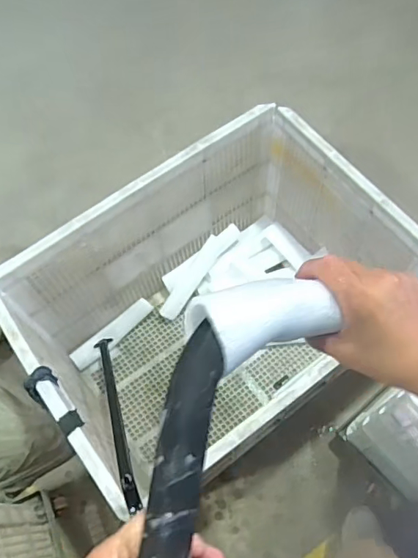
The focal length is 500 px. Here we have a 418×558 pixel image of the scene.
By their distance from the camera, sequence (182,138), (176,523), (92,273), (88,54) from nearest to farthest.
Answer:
(176,523) < (92,273) < (182,138) < (88,54)

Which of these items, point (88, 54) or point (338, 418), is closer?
point (338, 418)

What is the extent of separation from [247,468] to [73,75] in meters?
1.669

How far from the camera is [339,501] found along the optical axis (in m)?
1.304

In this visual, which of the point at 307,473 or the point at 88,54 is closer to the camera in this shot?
the point at 307,473

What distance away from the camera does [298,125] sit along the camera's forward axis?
118.5cm

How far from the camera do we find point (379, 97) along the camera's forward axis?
74.91 inches

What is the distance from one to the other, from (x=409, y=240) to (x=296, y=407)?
56.3cm

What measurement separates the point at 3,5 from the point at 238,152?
1.529m

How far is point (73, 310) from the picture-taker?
53.20 inches

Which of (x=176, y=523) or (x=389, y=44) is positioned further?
(x=389, y=44)

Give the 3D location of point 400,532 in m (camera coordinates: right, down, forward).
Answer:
(0.486, 0.643, 1.256)

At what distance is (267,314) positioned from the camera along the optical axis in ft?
1.107

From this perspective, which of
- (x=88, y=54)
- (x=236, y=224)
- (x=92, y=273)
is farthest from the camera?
(x=88, y=54)

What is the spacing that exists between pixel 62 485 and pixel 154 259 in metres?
0.665

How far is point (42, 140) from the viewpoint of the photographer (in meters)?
1.984

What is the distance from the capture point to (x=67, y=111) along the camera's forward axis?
2.039 meters

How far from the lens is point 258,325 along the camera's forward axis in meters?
0.332

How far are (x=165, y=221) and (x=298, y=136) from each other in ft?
1.300

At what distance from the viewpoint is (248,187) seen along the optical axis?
4.822 feet

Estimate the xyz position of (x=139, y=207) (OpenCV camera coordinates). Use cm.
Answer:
(-16.3, -16.9, 118.2)

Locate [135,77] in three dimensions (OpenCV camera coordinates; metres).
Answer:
(-0.298, -0.818, 2.037)

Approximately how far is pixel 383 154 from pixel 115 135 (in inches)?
40.41
